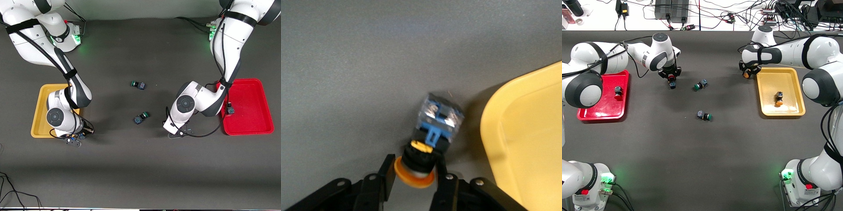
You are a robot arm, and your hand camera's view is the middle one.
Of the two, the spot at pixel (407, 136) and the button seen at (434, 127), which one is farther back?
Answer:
the spot at pixel (407, 136)
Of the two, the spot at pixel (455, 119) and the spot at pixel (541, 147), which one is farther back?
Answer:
the spot at pixel (541, 147)
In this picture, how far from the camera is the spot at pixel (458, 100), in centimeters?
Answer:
15.6 cm
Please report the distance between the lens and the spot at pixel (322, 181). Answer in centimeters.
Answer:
17.8 cm
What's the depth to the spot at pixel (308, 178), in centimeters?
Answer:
17.7 cm
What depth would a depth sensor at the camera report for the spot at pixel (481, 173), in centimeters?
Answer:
17.5 cm
